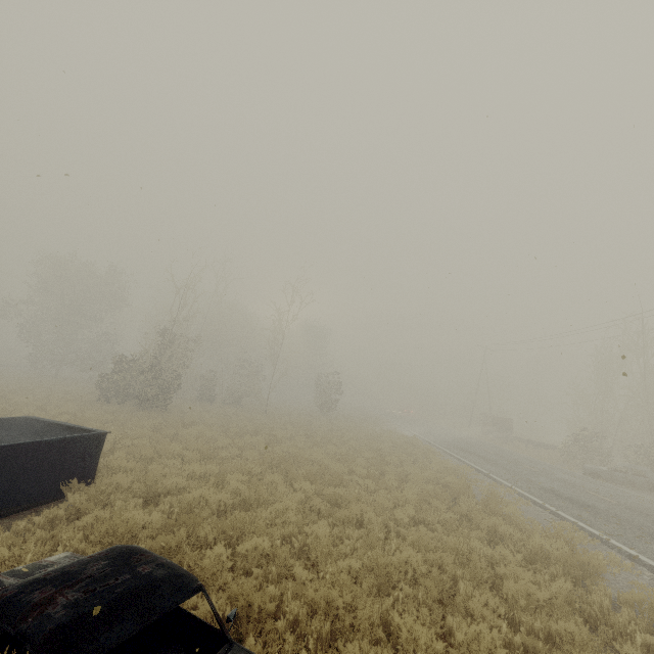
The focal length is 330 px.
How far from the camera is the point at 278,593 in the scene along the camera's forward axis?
512 centimetres

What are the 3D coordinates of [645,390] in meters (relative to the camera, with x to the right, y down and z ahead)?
(22.30, 4.47, 22.91)

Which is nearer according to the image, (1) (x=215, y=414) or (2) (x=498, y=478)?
(2) (x=498, y=478)

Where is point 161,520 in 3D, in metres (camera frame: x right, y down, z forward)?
(-3.56, 4.18, 7.06)

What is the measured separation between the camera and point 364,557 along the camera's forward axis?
6562 mm

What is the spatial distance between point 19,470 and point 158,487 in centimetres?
300

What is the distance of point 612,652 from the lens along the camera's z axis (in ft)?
16.5

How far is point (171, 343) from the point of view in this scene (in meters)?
26.4

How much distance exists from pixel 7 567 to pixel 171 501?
3.32 meters

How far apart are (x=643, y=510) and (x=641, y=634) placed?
408 inches

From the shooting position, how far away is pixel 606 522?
10.6 metres

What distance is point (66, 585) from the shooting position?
3020 millimetres

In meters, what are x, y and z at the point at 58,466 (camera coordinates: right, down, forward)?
(-6.30, 3.28, 7.68)

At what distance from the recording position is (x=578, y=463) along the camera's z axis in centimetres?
2259

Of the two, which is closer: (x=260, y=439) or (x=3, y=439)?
(x=3, y=439)

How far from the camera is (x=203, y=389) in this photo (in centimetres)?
3045

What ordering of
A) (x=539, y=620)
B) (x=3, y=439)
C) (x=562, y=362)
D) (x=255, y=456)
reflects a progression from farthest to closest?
(x=562, y=362) → (x=255, y=456) → (x=3, y=439) → (x=539, y=620)

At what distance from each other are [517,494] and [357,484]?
23.6 ft

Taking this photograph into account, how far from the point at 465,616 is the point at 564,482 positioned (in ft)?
47.4

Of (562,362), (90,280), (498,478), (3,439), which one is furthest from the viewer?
(562,362)

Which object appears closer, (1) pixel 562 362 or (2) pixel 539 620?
(2) pixel 539 620
